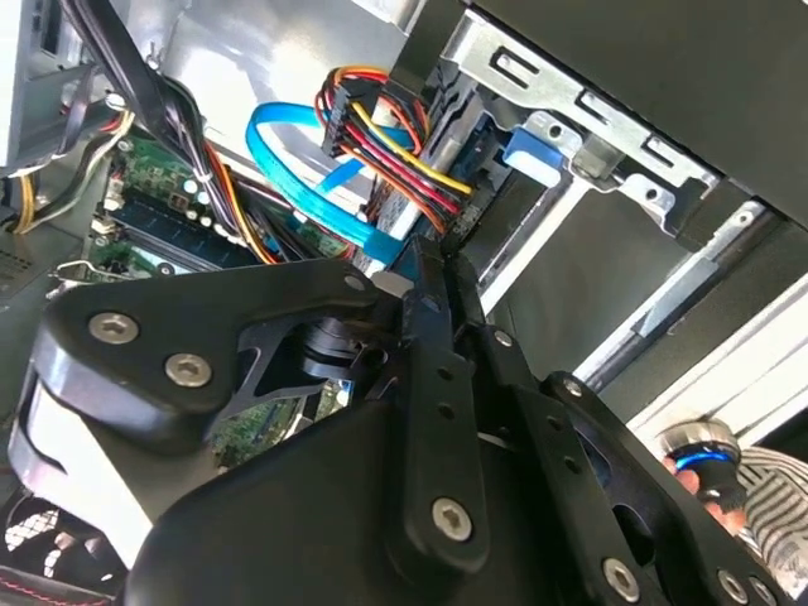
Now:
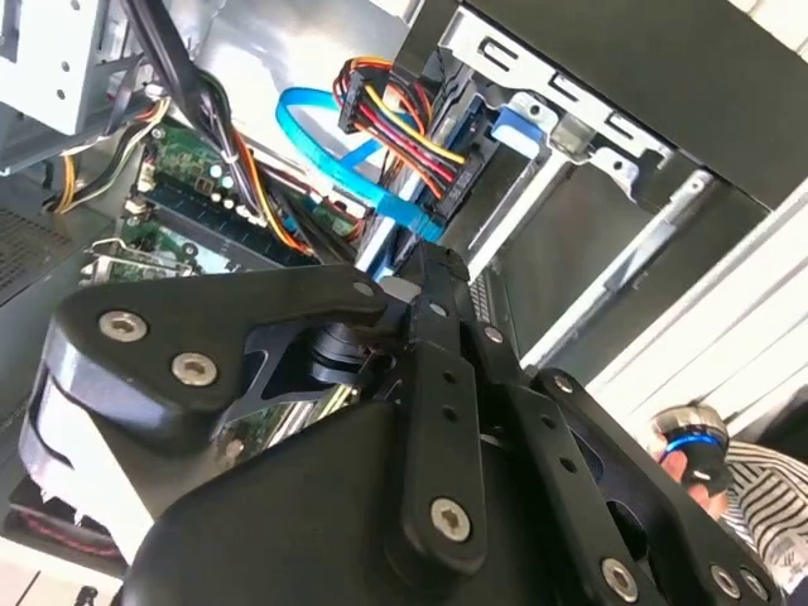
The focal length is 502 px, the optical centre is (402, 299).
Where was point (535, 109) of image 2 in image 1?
[556, 130]
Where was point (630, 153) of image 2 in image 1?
[669, 182]
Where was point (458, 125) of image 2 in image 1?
[462, 146]
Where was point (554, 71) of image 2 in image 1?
[582, 87]
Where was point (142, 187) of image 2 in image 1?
[108, 205]
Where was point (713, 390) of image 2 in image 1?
[724, 404]
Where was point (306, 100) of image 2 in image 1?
[283, 117]
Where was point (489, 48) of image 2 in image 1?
[503, 61]
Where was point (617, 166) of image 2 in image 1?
[651, 194]
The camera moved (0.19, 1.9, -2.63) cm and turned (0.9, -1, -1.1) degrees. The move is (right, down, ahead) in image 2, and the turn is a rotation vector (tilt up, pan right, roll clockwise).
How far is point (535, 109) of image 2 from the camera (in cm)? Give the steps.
Same point in image 1: (556, 130)
Lens distortion: small
Without the rotation = (556, 130) rotated by (-0.9, 1, 1.1) degrees = (568, 141)
Disparity in x = 568 − 535 = 33 px
Pixels from centre = 568 − 402 = 166 px
Depth = (focal length × move right − pixels from centre × move ahead) ÷ disparity = (502 × 0.19 − 166 × (-2.63)) ÷ 33 = (95.38 − (-436.58)) ÷ 33 = 531.96 ÷ 33 = 16.1 cm
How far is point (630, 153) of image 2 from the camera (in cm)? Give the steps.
Same point in image 1: (669, 182)
Lens distortion: small
Without the rotation = (669, 182) rotated by (-0.9, 1, 1.1) degrees = (682, 194)
Disparity in x = 682 − 630 = 52 px
Pixels from centre = 682 − 402 = 280 px
Depth = (focal length × move right − pixels from centre × move ahead) ÷ disparity = (502 × 0.19 − 280 × (-2.63)) ÷ 52 = (95.38 − (-736.4)) ÷ 52 = 831.78 ÷ 52 = 16.0 cm
